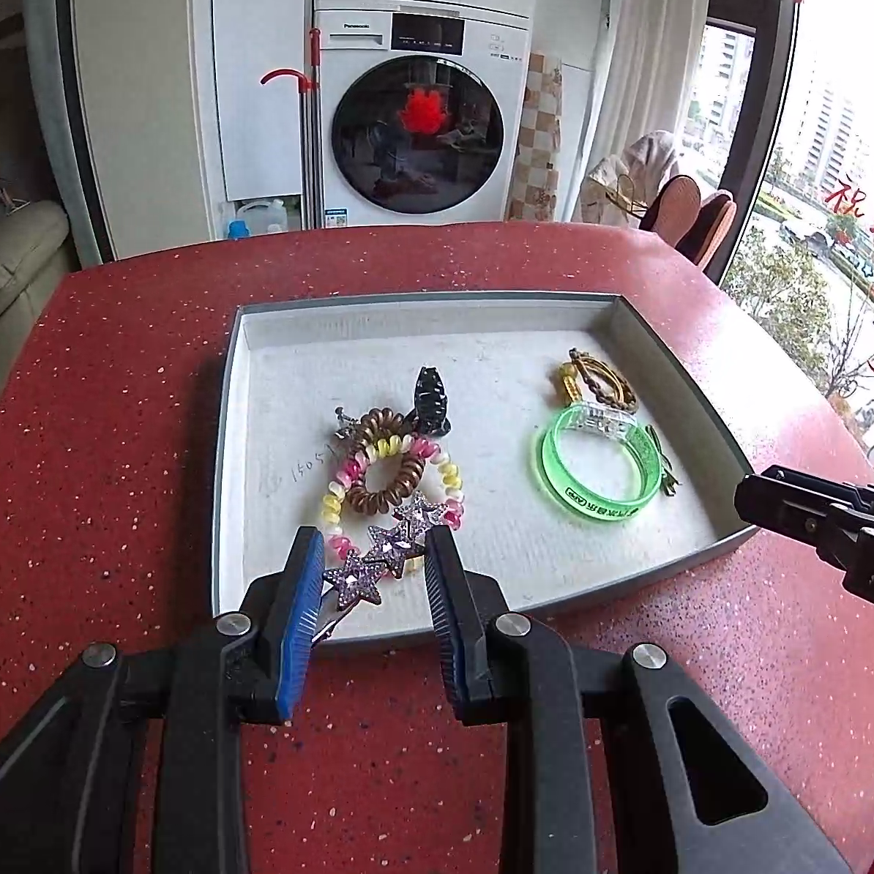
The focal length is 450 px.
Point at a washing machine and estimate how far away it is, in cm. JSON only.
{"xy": [420, 88], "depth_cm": 96.9}
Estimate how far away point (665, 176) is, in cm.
78.7
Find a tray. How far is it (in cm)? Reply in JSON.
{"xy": [298, 360], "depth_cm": 29.2}
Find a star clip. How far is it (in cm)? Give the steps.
Pixel: (355, 578)
Endpoints: (336, 591), (379, 570)
Size in pixels = √((379 - 336)² + (591 - 570)²) = 48 px
True size ≈ 1.4 cm
Distance = focal length × true size / size in pixels = 450 × 1.4 / 48 = 13.1 cm
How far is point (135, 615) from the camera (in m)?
0.18
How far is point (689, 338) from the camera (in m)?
0.35
